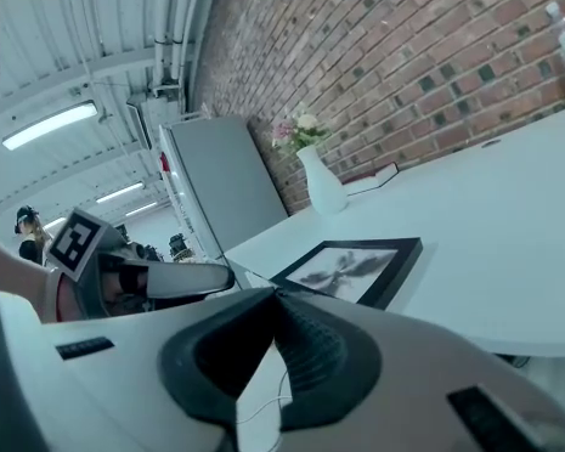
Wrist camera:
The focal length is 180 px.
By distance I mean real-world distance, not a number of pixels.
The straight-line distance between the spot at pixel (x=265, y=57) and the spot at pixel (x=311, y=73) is 0.371 m.
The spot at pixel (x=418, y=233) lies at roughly 0.206 m from the camera.
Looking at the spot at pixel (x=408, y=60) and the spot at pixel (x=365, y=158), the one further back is the spot at pixel (x=365, y=158).
